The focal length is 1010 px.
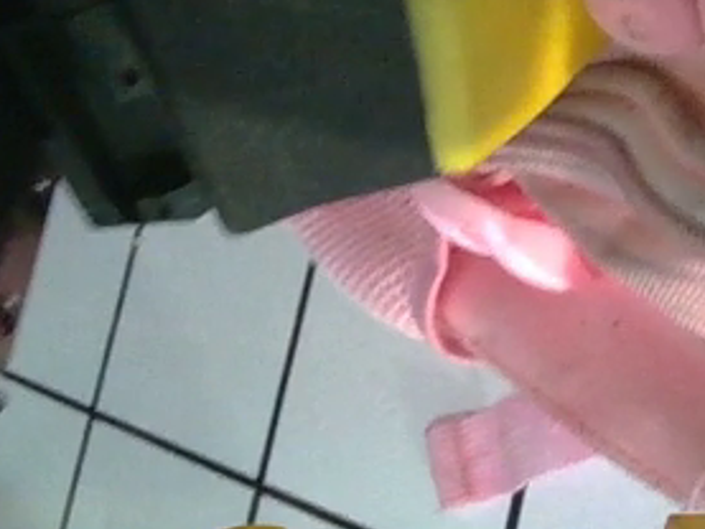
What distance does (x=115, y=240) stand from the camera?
16.79 inches

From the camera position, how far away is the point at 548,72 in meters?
0.123

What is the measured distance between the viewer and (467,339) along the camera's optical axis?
22.8 cm

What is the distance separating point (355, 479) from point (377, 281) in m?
0.106

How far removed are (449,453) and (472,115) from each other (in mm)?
197

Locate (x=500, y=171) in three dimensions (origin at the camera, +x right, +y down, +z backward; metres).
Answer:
(0.024, -0.015, -0.164)

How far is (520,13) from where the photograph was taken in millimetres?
113

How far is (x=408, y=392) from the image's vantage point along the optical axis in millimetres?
317

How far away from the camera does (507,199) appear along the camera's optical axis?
182 mm

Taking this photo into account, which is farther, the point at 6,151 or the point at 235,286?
the point at 235,286

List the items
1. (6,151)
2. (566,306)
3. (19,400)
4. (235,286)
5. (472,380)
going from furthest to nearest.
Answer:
(19,400) → (235,286) → (472,380) → (566,306) → (6,151)

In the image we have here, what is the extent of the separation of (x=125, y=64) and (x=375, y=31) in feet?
0.105

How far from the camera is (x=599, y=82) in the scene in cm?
13.0

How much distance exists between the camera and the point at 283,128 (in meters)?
0.124

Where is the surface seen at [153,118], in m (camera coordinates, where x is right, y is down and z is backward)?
(-0.025, -0.019, -0.130)

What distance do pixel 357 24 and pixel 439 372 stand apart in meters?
0.211

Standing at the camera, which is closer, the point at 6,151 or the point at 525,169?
the point at 6,151

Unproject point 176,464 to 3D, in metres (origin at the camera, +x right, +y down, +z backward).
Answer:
(-0.063, 0.073, -0.381)

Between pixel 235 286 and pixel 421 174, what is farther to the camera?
pixel 235 286

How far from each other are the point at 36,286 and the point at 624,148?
1.232 feet

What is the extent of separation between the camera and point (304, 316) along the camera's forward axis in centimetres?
35.1

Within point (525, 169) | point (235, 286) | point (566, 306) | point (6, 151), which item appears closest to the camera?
point (6, 151)

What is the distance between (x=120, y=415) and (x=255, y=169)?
0.969ft
